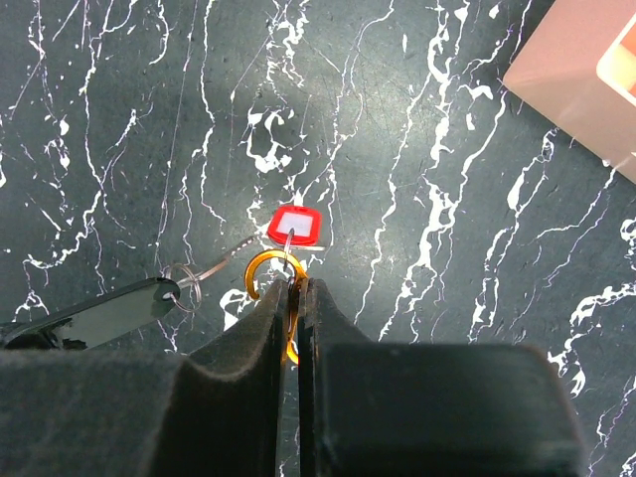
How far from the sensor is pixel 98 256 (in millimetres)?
283

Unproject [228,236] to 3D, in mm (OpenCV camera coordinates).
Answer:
(-66, -5, 284)

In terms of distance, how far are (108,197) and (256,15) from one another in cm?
15.6

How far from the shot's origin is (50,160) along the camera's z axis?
260 millimetres

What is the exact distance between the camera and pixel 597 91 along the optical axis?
0.192m

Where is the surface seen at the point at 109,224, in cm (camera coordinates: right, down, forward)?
(-14.9, -1.3, 27.6)

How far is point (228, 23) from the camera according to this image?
0.240 meters

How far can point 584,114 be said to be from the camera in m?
0.226

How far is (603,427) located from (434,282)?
0.238 m

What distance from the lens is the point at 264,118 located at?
25.9 centimetres

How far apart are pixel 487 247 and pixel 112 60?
0.951 feet

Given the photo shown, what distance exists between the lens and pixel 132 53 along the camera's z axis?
0.793ft

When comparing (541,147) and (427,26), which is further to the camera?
(541,147)

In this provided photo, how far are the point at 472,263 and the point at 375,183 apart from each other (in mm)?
102

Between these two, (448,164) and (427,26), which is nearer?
(427,26)

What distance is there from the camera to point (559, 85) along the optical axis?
21.1cm

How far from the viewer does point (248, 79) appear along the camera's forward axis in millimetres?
251

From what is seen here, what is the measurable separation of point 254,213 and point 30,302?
185mm

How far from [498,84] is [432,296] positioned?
0.525 feet

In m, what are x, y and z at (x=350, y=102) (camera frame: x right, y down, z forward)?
(0.021, -0.093, 0.259)

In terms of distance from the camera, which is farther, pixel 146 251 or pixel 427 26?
pixel 146 251
